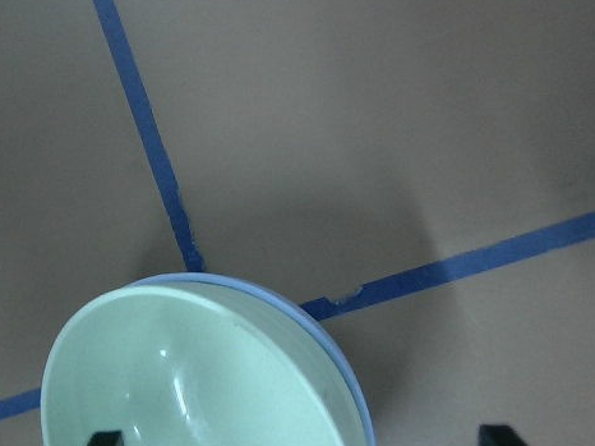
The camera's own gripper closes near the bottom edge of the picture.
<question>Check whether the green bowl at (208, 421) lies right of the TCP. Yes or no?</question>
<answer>no</answer>
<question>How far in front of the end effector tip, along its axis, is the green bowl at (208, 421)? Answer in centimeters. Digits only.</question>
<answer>10.9</answer>
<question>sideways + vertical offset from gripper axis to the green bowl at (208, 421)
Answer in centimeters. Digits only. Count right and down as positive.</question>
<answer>(-3.3, 4.3)</answer>
